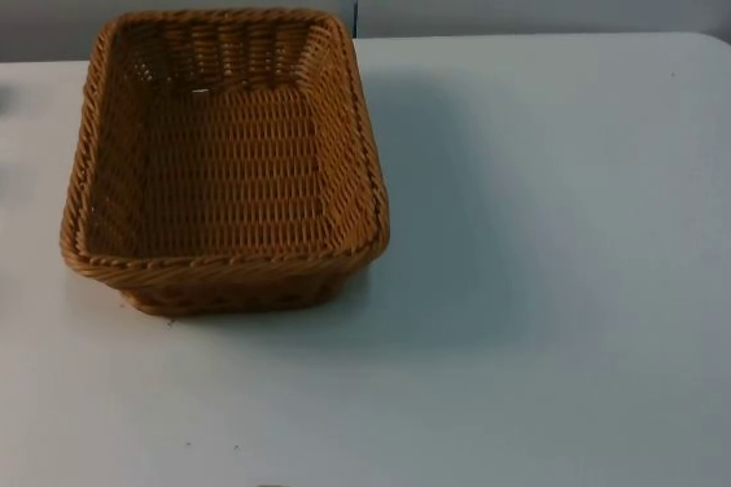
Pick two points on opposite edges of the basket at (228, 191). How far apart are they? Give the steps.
Actual span ≈ 19.6 cm
Edge pixels: (75, 165), (378, 158)
Span in pixels = √((378 - 75)² + (165 - 158)²) = 303 px
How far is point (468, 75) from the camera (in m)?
0.708
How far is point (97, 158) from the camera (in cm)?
52.1
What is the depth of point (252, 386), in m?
0.479
